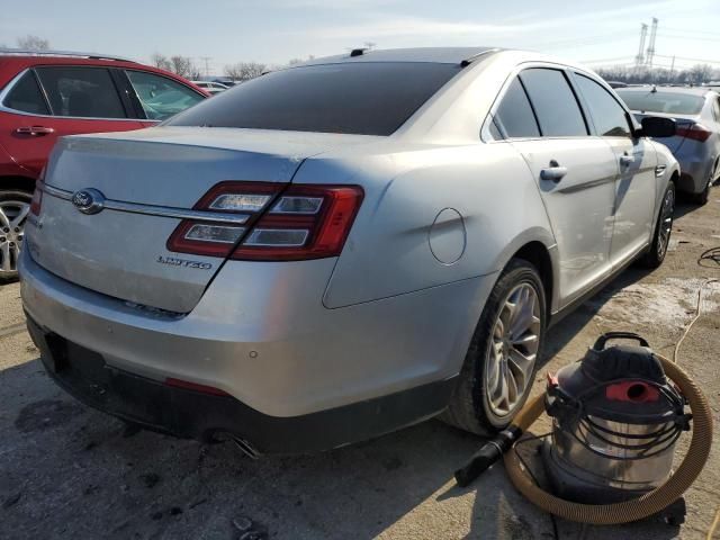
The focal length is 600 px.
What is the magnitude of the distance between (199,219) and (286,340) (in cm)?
43

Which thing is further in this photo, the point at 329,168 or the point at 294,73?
the point at 294,73

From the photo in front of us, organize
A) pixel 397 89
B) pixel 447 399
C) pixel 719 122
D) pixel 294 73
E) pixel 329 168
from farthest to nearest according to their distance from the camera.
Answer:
pixel 719 122, pixel 294 73, pixel 397 89, pixel 447 399, pixel 329 168

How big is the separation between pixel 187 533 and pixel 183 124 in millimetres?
1695

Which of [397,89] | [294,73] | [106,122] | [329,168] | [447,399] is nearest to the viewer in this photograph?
[329,168]

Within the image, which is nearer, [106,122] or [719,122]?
[106,122]

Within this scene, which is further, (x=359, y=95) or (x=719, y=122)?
(x=719, y=122)

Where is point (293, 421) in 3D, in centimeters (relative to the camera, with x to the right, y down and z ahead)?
(-20, 45, 178)

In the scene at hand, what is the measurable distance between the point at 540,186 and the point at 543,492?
122 centimetres

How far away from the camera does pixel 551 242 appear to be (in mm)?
2633

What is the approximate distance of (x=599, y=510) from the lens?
2.01m

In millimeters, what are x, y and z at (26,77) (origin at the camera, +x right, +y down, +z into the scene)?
(-2497, -1444, 4512)

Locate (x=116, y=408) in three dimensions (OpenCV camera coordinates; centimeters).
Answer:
(-80, 46, 199)

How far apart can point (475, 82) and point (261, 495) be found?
1.83 metres

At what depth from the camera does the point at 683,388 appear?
7.26 feet

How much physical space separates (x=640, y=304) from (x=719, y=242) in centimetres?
257

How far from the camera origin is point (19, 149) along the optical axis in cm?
436

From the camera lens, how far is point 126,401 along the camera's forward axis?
195 cm

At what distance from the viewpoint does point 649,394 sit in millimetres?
2023

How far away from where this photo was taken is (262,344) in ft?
5.41

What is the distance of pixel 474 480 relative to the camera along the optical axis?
2289 mm

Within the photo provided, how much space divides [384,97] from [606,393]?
4.63 ft

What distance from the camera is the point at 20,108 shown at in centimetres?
444
